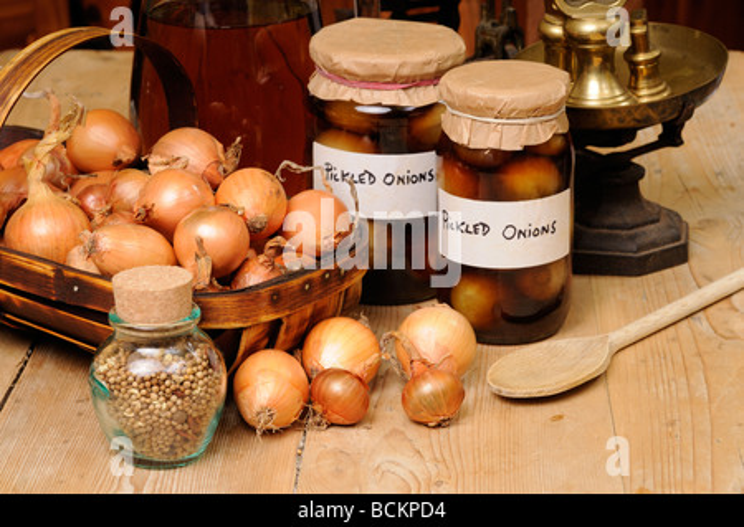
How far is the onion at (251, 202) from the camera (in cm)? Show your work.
Edges: (228, 175), (279, 229)
Actual span ≈ 4.1 cm
Span in pixels = sqrt((279 - 228)^2 + (229 - 175)^2) = 74 px
Focal length ≈ 1950 px
Depth = focal length * actual span / span in pixels = 1950 * 4.1 / 74 = 108.0 cm
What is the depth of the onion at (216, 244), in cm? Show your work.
Edges: (172, 242), (249, 242)
Actual span ≈ 4.1 cm
Span in pixels = 249 - 172 = 77 px
Depth = focal length * actual span / span in pixels = 1950 * 4.1 / 77 = 103.8 cm
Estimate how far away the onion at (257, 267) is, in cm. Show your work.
Edges: (230, 286), (281, 264)
Actual span ≈ 3.0 cm
Span in pixels = sqrt((281 - 230)^2 + (286 - 264)^2) = 56 px
Depth = focal length * actual span / span in pixels = 1950 * 3.0 / 56 = 104.5 cm
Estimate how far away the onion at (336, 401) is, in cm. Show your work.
Edges: (310, 397), (370, 397)
Actual span ≈ 3.1 cm
Span in pixels = 370 - 310 = 60 px
Depth = focal length * actual span / span in pixels = 1950 * 3.1 / 60 = 100.8 cm
